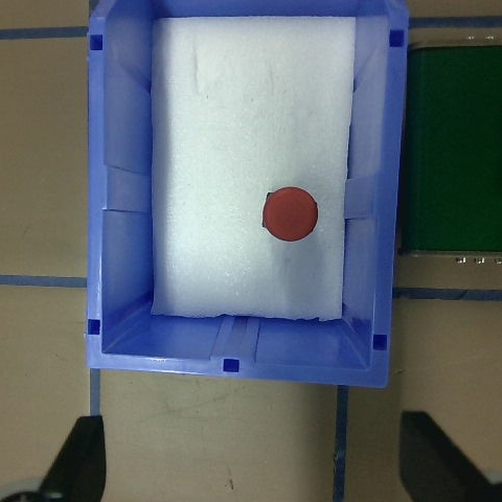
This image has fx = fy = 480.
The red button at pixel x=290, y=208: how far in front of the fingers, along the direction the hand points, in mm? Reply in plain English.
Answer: Along the tool axis, the red button at pixel x=290, y=208 sits beyond the tool tip by 187 mm.
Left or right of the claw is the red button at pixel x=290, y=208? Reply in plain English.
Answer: The red button at pixel x=290, y=208 lies to the gripper's right.
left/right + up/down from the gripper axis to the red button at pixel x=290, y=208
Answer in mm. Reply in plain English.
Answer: Aligning the claw with the red button at pixel x=290, y=208 in the gripper's frame takes 41 mm right and 68 mm up.
